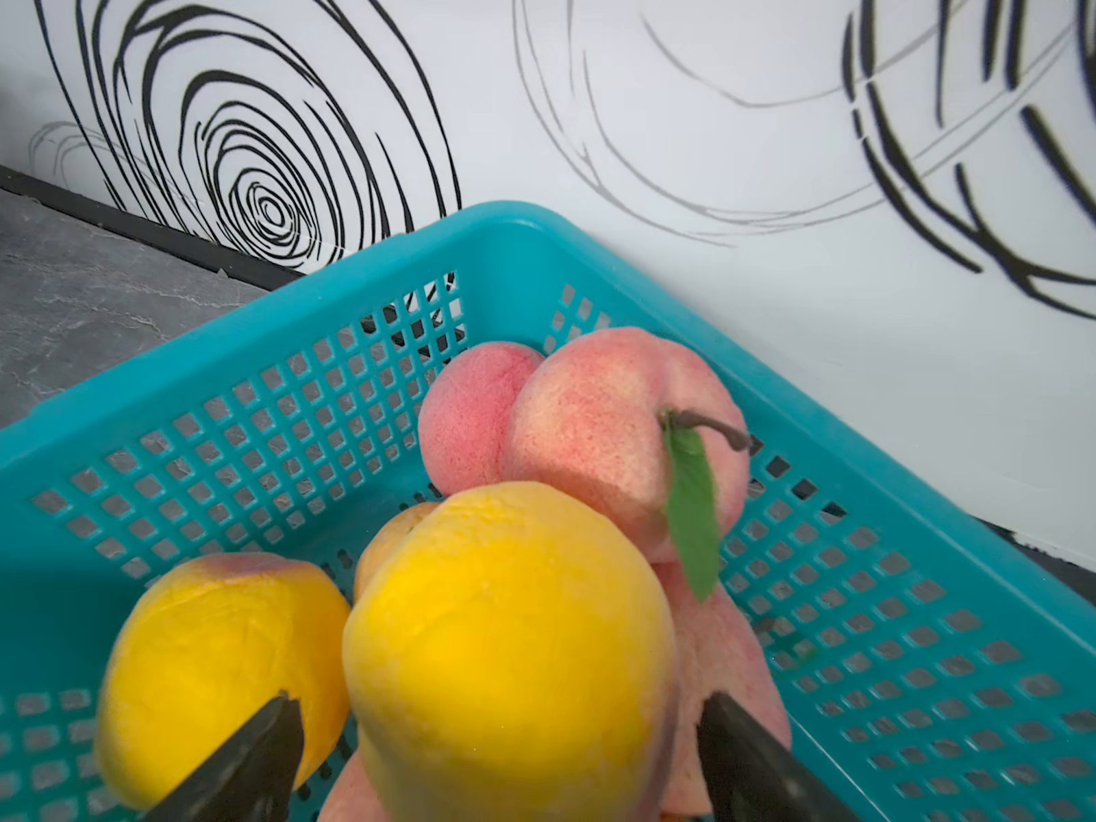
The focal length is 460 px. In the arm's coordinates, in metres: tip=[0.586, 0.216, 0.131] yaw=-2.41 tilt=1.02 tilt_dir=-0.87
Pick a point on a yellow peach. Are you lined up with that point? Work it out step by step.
Yellow peach: at (512, 626)
Where the gripper would land, going straight down: (503, 670)
Offset right in the picture ≈ 0.001 m
Offset up in the picture ≈ 0.006 m
Picture right, in the arm's axes = (cos(yaw), sin(yaw)) = (cos(-2.41), sin(-2.41)) = (-0.744, -0.668)
Picture up, in the arm's axes = (-sin(yaw), cos(yaw)) = (0.668, -0.744)
Move = offset right · picture right + offset up · picture up = 0.001 · (-0.744, -0.668) + 0.006 · (0.668, -0.744) = (0.003, -0.005) m
Goal = tip + move = (0.586, 0.216) + (0.003, -0.005) = (0.589, 0.211) m
Distance to move = √(0.003² + (-0.005)²) = 0.006 m
Lined up (within 0.02 m)? 0.006 < 0.02, so yes
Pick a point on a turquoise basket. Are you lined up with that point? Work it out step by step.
Turquoise basket: at (213, 464)
Where the gripper would land, going straight down: (503, 670)
Offset right in the picture ≈ -0.106 m
Offset up in the picture ≈ 0.067 m
Picture right, in the arm's axes = (cos(yaw), sin(yaw)) = (cos(-2.41), sin(-2.41)) = (-0.744, -0.668)
Picture up, in the arm's axes = (-sin(yaw), cos(yaw)) = (0.668, -0.744)
Move = offset right · picture right + offset up · picture up = -0.106 · (-0.744, -0.668) + 0.067 · (0.668, -0.744) = (0.124, 0.021) m
Goal = tip + move = (0.586, 0.216) + (0.124, 0.021) = (0.710, 0.237) m
Distance to move = √(0.124² + 0.021²) = 0.126 m
Lined up (within 0.02 m)? 0.126 ≥ 0.02, so no
